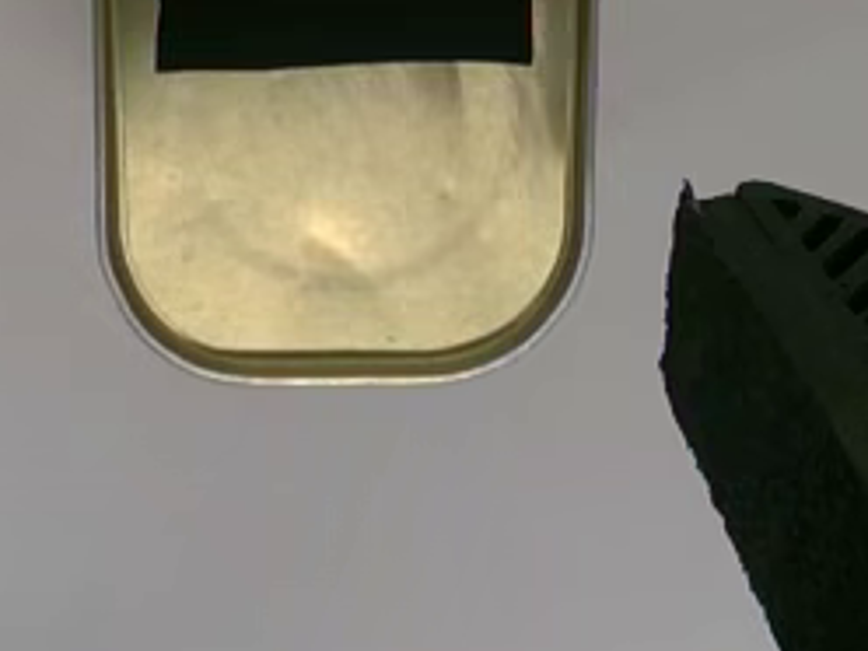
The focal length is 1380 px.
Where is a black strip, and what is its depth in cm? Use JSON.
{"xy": [218, 22], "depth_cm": 15.8}
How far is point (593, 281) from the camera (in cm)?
21.2
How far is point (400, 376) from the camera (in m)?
0.164
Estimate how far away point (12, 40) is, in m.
0.202
